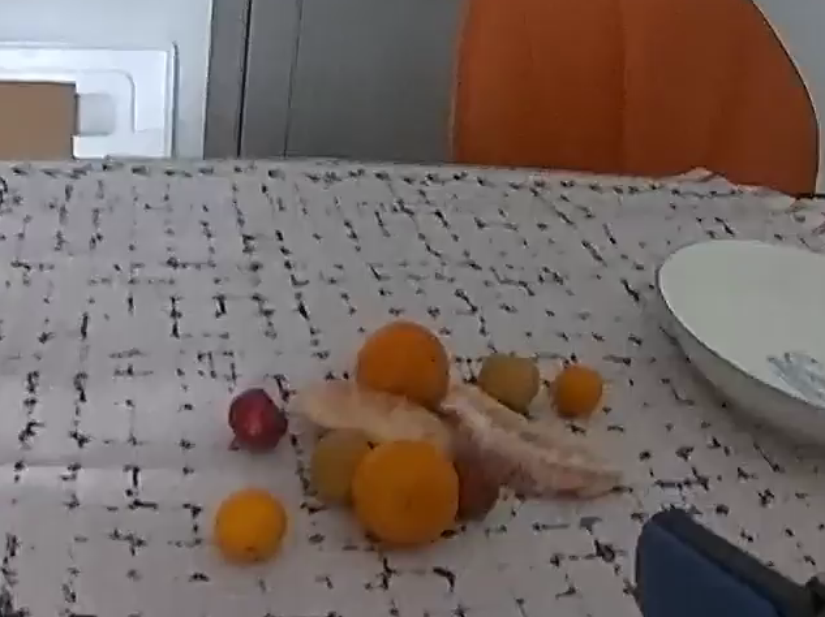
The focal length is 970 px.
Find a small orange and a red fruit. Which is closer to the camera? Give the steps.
Small orange: at (407, 487), depth ≈ 34.2 cm
Red fruit: at (254, 417), depth ≈ 39.2 cm
Depths: 34.2 < 39.2
Closer: small orange
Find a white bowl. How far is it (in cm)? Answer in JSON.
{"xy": [804, 340], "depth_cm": 52.3}
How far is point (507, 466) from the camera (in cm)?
38.9
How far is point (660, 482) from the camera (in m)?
0.40
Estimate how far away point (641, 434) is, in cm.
43.4
